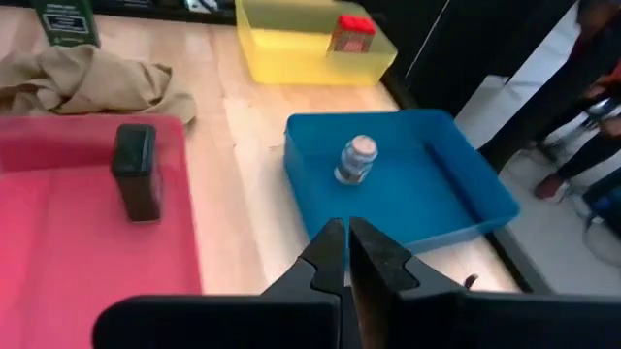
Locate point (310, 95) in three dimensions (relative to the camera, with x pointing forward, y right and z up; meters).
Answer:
(0.511, -0.002, 0.132)

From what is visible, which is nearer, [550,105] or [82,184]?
[82,184]

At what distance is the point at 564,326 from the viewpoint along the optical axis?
35 mm

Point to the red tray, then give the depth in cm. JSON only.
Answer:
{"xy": [58, 241], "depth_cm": 28.1}

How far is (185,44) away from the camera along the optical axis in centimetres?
51.2

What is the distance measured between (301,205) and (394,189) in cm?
14.7

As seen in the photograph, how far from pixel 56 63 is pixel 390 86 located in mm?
480

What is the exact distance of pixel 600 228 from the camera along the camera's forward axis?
1796 millimetres

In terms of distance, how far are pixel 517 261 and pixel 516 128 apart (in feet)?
4.583

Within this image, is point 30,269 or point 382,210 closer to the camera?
point 30,269

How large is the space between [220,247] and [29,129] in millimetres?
206

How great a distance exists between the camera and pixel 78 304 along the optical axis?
0.256 meters

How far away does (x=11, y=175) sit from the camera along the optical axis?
0.305 metres

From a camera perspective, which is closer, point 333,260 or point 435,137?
point 333,260

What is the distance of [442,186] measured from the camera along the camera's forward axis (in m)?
0.458

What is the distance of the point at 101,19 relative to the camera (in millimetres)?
496

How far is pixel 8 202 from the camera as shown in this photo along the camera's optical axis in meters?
0.290

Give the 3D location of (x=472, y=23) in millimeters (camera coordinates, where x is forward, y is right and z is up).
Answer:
(1405, 729, 692)
